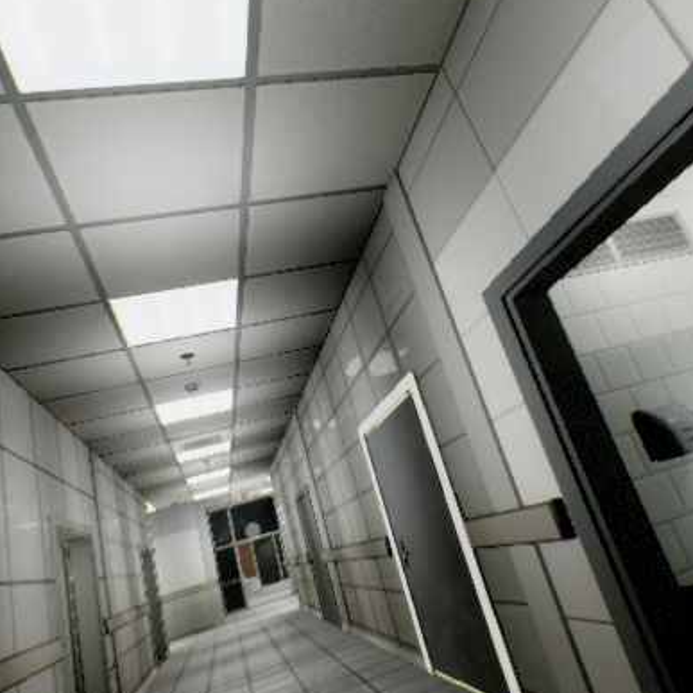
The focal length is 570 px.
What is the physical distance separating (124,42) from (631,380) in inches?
127

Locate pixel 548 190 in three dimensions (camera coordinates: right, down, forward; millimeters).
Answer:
(826, -643, 2319)

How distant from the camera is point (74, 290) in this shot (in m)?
3.94

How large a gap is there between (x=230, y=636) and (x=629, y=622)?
38.6 ft

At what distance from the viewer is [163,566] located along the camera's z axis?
15.9 m

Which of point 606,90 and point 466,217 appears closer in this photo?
point 606,90

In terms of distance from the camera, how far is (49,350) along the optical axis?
4.69m

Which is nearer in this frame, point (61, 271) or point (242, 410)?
point (61, 271)

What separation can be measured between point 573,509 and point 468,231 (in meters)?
1.43

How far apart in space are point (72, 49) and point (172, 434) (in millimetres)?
6896

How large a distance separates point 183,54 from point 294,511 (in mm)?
10458

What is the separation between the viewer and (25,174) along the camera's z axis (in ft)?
9.11

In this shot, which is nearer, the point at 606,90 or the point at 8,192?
the point at 606,90

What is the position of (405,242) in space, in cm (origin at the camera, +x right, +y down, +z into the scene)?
(39, -69, 372)

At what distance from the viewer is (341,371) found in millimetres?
6075

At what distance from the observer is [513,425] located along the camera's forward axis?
2975 millimetres

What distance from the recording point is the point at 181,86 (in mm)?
2552

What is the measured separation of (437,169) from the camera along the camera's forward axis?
10.4ft

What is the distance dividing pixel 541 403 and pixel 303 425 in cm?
648

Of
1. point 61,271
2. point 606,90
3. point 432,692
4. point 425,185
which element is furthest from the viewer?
point 432,692

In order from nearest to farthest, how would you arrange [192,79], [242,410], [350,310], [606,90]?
[606,90]
[192,79]
[350,310]
[242,410]

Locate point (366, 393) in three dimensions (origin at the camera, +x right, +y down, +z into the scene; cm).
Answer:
(18, 42, 536)

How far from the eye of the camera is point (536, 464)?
2.85m
